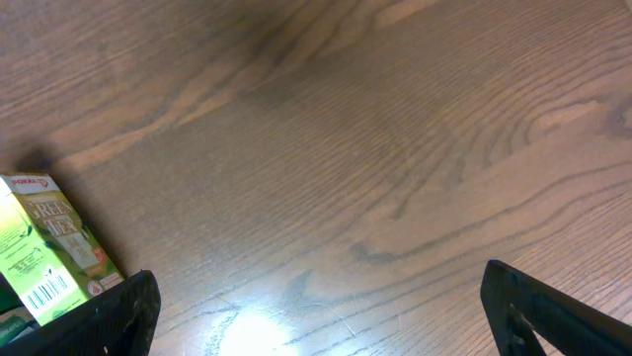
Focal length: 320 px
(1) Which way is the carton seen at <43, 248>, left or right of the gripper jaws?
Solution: left
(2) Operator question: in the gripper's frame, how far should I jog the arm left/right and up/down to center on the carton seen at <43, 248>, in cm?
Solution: left: 20.1 / down: 7.6
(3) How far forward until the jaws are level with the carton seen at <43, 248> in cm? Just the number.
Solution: 11.9
